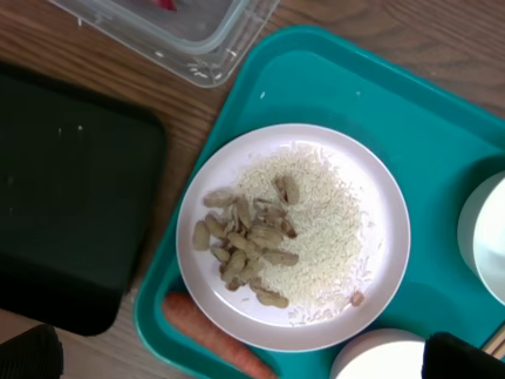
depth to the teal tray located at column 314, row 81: 305mm
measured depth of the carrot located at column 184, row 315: 311mm
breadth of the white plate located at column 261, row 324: 186mm
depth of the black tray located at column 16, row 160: 322mm
